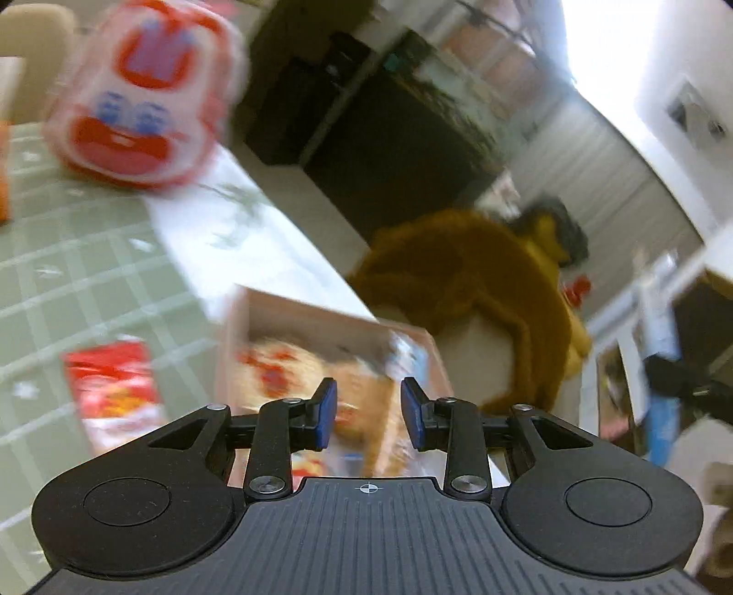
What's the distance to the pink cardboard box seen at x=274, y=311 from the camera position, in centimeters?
Roughly 24 centimeters
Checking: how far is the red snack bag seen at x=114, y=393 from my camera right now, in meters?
Roughly 0.18 meters
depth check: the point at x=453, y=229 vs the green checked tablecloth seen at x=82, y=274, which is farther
The point at x=453, y=229
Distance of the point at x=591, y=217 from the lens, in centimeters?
Roughly 352 centimeters
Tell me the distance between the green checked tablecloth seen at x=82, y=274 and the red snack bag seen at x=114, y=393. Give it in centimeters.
Roughly 11 centimeters
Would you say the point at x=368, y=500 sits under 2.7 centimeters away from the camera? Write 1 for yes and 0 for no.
0
